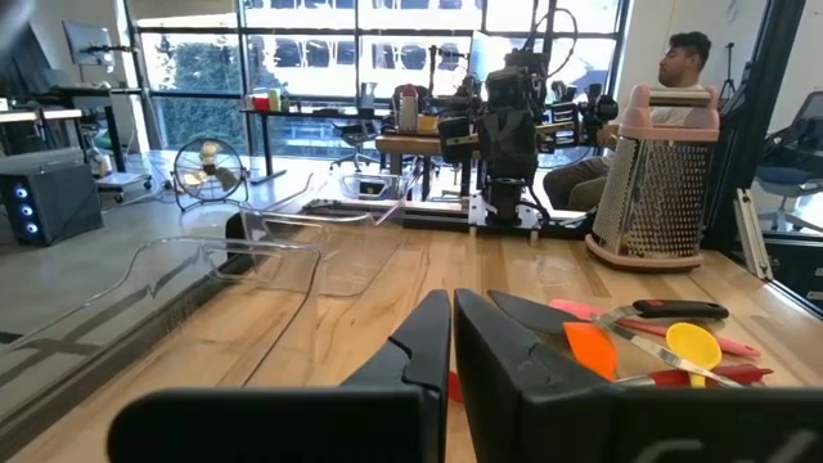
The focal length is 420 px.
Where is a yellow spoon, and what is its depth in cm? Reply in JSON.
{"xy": [692, 342], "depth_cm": 38.3}
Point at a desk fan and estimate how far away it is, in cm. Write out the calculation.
Position in the image: (210, 172)
Edges: (172, 177), (243, 167)
Size in pixels = sqrt((243 - 172)^2 + (177 - 167)^2) = 72 px
Real size: about 66.8 cm
Depth = focal length * real size / size in pixels = 420 * 66.8 / 72 = 389.7 cm
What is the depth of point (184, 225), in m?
3.55
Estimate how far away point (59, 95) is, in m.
3.70
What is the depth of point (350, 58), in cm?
418.3
